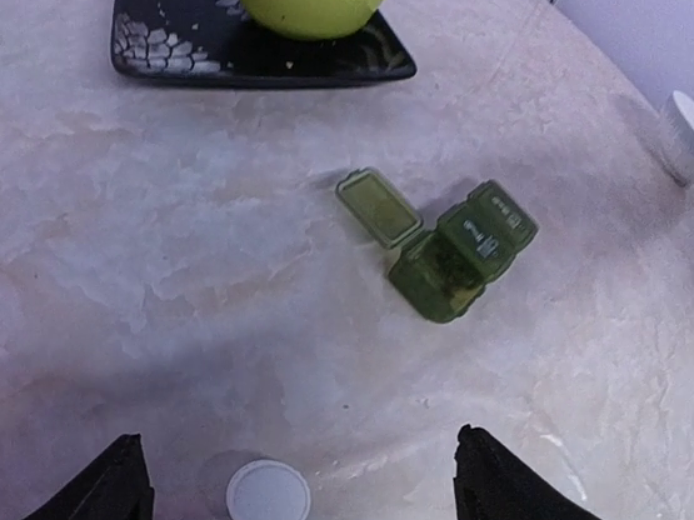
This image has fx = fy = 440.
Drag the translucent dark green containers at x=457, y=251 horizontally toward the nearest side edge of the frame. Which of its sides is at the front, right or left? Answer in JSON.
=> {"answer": "right"}
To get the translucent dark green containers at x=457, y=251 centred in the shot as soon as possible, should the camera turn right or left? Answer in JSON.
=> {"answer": "right"}
